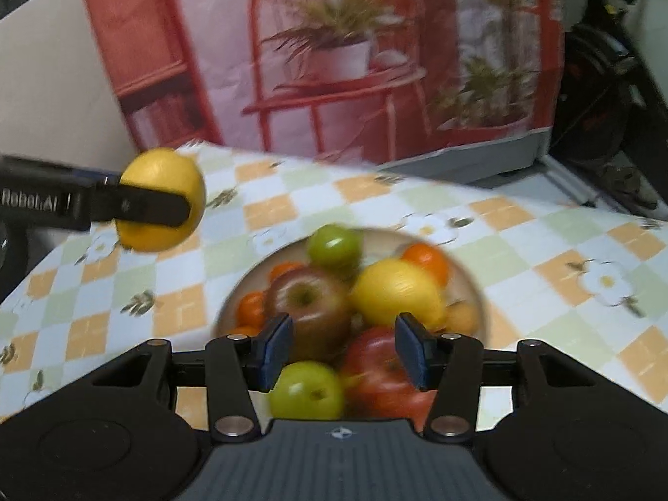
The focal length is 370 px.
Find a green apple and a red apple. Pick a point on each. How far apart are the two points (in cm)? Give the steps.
Green apple: pixel (334, 246), depth ≈ 28.6 cm
Red apple: pixel (380, 390), depth ≈ 17.2 cm
Offset in the image plane ≈ 7.3 cm
Depth offset = 28.6 - 17.2 = 11.4 cm
Straight-line distance = sqrt(offset in the image plane^2 + depth offset^2) = sqrt(7.3^2 + 11.4^2) = 13.5 cm
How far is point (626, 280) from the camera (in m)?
0.257
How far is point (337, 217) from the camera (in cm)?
38.6
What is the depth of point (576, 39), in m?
0.891
